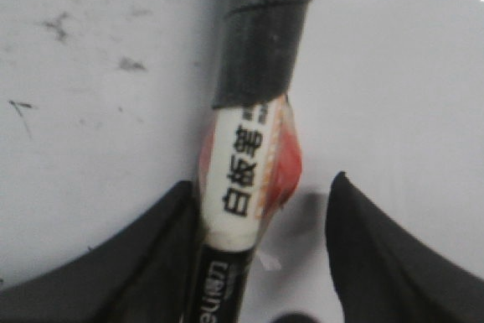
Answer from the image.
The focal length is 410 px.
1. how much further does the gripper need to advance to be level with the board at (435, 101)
22 mm
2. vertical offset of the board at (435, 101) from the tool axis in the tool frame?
up 32 mm
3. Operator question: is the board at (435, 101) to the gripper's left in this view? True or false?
false
